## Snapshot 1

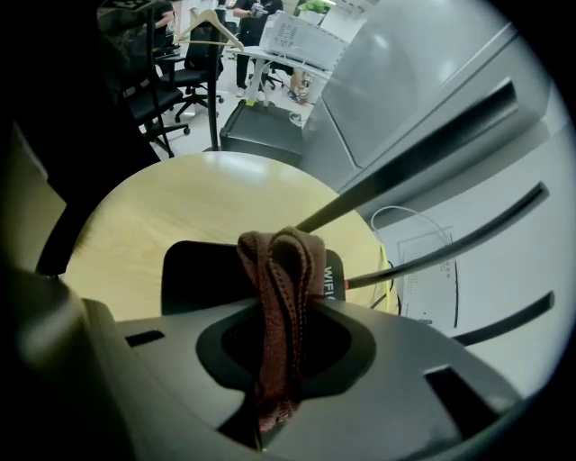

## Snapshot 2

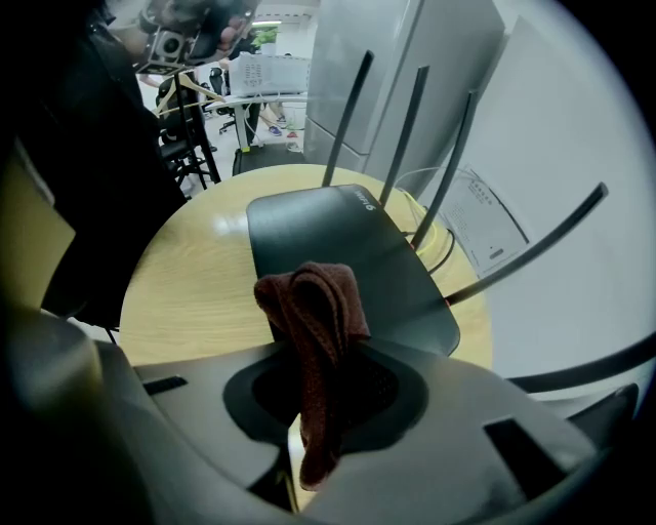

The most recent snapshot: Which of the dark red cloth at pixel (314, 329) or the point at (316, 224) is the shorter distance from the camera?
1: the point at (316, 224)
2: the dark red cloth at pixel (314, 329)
2
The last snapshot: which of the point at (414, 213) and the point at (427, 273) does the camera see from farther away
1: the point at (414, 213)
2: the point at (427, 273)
1
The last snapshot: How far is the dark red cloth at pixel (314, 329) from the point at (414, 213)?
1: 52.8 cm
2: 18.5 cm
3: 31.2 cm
3
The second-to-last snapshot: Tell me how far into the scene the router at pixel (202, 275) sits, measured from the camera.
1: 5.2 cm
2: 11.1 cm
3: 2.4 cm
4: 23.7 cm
2
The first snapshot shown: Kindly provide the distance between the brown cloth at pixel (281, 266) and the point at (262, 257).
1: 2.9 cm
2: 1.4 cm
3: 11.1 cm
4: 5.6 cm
2
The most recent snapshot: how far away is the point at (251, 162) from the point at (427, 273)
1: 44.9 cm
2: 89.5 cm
2
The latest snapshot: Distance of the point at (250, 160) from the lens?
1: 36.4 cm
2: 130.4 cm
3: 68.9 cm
3
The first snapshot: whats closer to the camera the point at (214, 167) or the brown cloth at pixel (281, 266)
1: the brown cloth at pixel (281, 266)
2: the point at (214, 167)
1
